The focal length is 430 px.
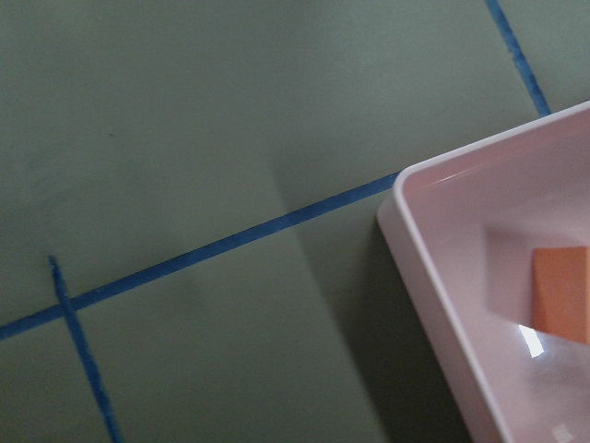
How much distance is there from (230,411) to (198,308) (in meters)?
0.079

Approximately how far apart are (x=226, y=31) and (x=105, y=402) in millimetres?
298

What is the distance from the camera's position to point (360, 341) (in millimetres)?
322

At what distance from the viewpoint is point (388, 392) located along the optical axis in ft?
1.049

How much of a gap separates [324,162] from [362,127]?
0.041 meters

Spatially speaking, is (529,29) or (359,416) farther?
(529,29)

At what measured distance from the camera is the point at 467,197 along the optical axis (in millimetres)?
330

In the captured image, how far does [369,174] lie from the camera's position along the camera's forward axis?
33.2 centimetres

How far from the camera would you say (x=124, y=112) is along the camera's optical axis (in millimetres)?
333

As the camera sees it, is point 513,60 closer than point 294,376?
No

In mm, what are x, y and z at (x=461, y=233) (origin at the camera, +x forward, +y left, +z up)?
(328, -127, -8)

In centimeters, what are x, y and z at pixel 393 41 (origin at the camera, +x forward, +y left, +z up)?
(34.1, -7.8, 14.6)

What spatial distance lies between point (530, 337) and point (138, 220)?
0.309 metres

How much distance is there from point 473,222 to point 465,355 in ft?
0.439

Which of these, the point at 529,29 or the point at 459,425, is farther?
the point at 529,29

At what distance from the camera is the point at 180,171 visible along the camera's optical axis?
33.0 cm

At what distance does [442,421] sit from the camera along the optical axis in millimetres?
318

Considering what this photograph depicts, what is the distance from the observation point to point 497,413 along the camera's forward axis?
0.717ft

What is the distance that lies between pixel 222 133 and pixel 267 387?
0.195m

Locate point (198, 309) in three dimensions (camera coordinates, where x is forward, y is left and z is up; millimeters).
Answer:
(322, 73, -64)

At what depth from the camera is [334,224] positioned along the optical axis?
329 millimetres
